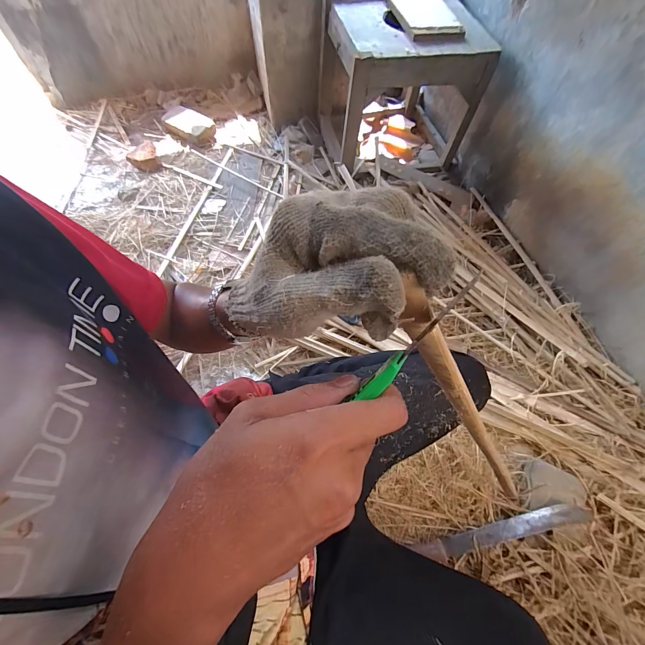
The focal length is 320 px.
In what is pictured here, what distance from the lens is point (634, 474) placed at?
0.674 m

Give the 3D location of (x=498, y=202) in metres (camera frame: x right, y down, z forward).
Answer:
(0.611, -0.416, 1.124)

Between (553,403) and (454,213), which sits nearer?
(553,403)

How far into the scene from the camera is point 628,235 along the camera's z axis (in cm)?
77.5

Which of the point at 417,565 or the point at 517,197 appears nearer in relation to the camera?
the point at 417,565

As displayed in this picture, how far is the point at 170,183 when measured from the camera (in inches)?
47.04

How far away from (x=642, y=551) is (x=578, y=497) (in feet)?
0.435

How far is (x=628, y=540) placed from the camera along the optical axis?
2.102ft

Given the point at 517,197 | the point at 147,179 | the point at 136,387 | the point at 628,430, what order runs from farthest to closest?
the point at 147,179, the point at 517,197, the point at 628,430, the point at 136,387

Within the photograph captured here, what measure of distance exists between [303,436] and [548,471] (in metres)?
0.792

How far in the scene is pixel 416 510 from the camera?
0.687 meters

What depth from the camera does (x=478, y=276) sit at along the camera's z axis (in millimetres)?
960

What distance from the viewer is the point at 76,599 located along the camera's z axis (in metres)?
0.194

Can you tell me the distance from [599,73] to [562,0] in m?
0.241

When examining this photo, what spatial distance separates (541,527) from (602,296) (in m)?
0.610

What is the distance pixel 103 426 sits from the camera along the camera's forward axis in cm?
23.4

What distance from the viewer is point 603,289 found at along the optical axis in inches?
33.71

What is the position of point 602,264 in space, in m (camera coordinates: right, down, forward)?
(0.734, -0.152, 0.848)

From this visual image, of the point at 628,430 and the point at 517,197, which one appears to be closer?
the point at 628,430

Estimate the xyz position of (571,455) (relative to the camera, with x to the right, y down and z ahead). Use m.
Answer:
(0.557, 0.299, 0.725)

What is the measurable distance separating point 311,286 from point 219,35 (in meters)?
1.652

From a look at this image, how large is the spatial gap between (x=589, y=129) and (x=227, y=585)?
112.6 cm

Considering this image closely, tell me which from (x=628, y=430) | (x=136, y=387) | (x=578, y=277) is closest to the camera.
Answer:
(x=136, y=387)
